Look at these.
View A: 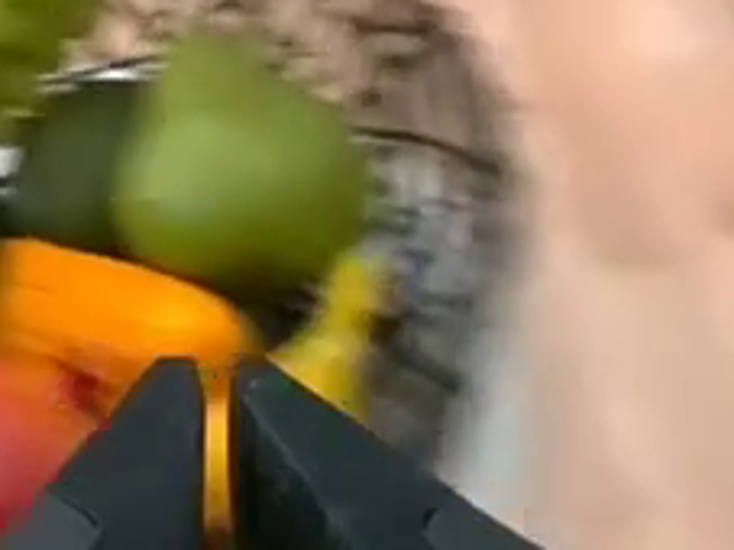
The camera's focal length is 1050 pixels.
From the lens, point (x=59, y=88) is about 358 mm away.
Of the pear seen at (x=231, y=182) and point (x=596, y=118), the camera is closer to the pear seen at (x=231, y=182).
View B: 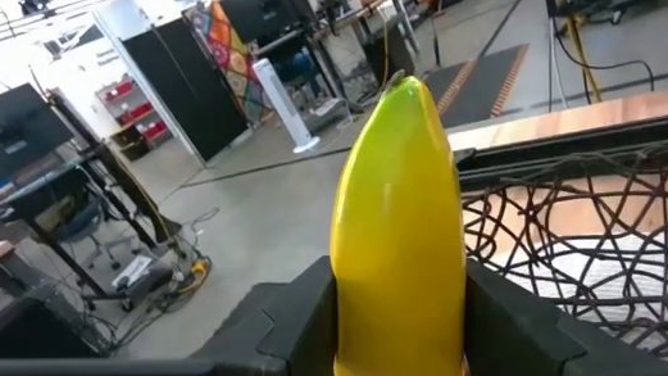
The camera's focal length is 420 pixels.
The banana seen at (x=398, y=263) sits 83 mm from the camera.
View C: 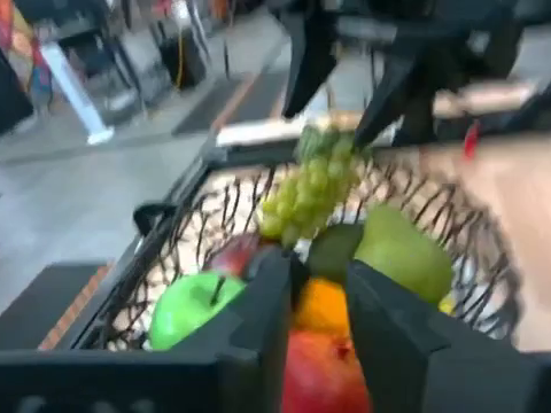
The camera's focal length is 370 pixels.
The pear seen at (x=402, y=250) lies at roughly 284 mm from the camera.
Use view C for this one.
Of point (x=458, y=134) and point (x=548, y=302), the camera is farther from point (x=458, y=134).
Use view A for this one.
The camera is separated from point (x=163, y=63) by 335 mm.
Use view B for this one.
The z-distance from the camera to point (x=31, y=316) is 2079 mm.
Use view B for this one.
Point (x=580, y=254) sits 300 mm from the camera.
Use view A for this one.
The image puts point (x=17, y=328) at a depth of 294 mm.
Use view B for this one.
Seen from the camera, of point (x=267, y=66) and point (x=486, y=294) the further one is point (x=267, y=66).
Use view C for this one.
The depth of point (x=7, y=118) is 4380 mm.
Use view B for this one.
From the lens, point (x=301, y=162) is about 3721 mm away.
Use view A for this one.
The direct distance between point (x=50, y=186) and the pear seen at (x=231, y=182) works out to 76 mm.
